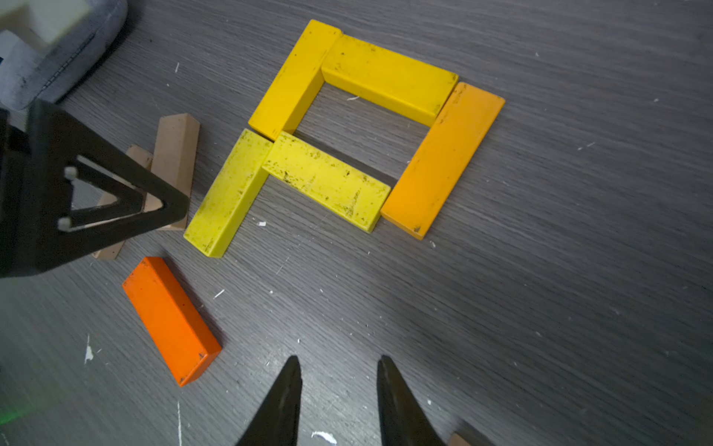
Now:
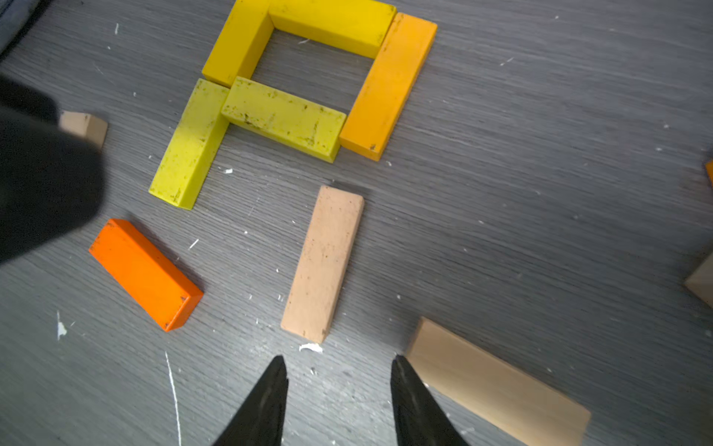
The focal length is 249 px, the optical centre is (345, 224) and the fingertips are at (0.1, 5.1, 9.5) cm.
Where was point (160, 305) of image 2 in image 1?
[179, 358]
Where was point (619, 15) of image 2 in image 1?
out of view
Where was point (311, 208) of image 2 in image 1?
[341, 279]
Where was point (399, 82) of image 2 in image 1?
[453, 159]
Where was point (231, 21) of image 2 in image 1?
[284, 73]
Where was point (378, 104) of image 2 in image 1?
[428, 181]
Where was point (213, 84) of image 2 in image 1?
[257, 136]
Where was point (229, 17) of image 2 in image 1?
[282, 68]
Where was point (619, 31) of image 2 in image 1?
out of view
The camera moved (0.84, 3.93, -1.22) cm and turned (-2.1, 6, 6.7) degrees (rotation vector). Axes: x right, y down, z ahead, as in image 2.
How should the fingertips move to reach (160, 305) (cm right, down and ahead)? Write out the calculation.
Match in image 1: (179, 358)
Lens distortion: small
Without the rotation = (179, 358) rotated by (2.1, -6, -6.7) degrees = (160, 377)
Parallax in y = 377 - 305 = 72 px
Pixels from centre = 377 - 224 = 153 px
Depth = (focal length * move down - pixels from centre * move ahead) / parallax = (249 * 3.93 - 153 * (-1.22)) / 72 = (978.57 - (-186.66)) / 72 = 1165.23 / 72 = 16.2 cm
Right of the camera ~ -12.0 cm
Down from the camera ~ 4.9 cm
Offset = (right, down, depth) - fingertips = (-12.0, 4.9, 16.2) - (0.1, 5.1, 9.5) = (-12.1, -0.2, 6.7) cm
If I closed now, would that point be between the fingertips? no
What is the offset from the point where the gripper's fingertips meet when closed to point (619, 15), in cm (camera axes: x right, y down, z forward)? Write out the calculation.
Match in image 1: out of view, so can't triangulate
Depth by eye ~ 16.0 cm
Right of the camera ~ 17.7 cm
Down from the camera ~ -12.5 cm
Offset = (right, down, depth) - fingertips = (17.7, -12.5, 16.0) - (0.1, 5.1, 9.5) = (17.6, -17.6, 6.5) cm
If I closed now, would that point be between the fingertips? no
